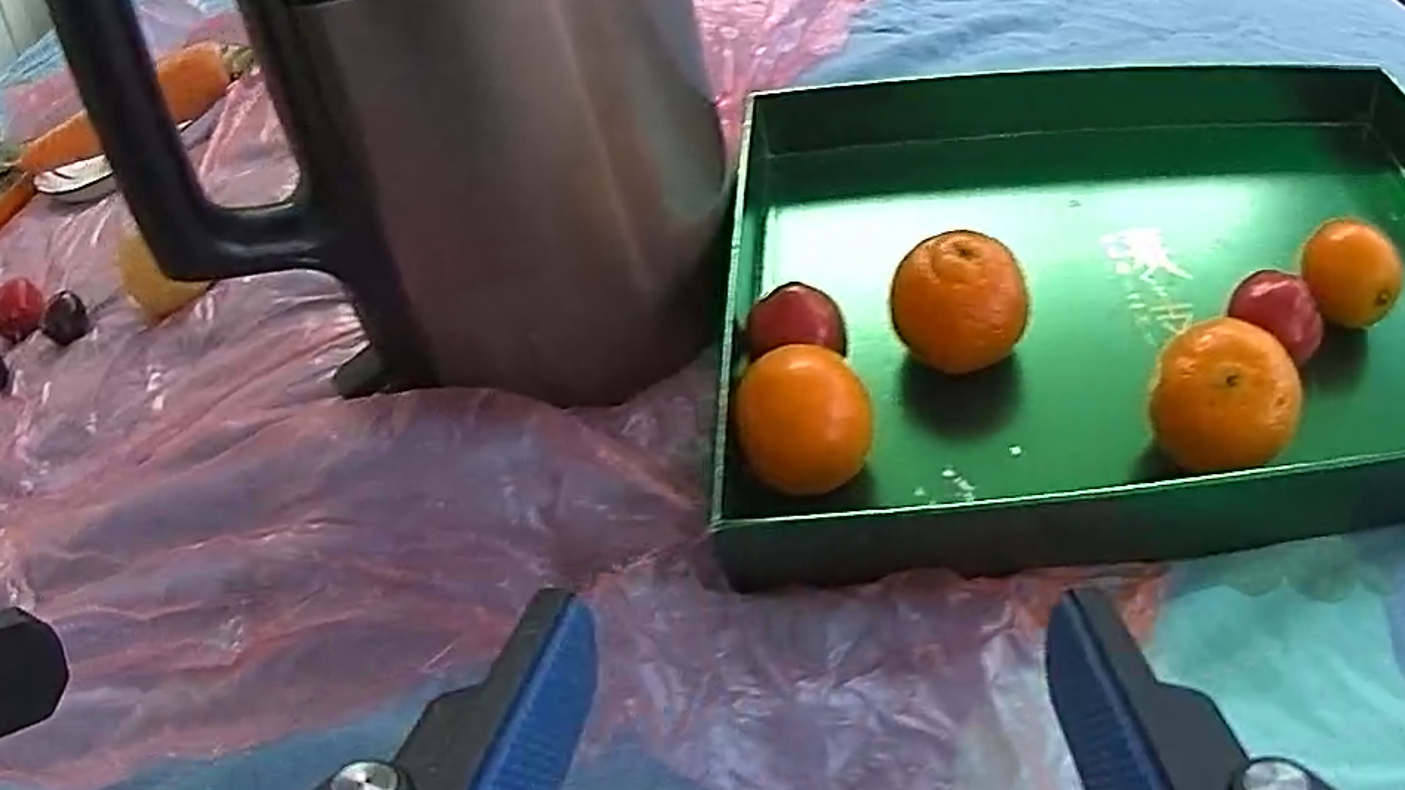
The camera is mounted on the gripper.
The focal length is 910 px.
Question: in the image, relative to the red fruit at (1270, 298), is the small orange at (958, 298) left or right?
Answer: left

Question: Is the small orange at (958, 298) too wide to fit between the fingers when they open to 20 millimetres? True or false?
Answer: true

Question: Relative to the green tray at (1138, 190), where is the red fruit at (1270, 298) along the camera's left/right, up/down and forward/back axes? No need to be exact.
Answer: 11 millimetres right, 50 millimetres down, 89 millimetres back

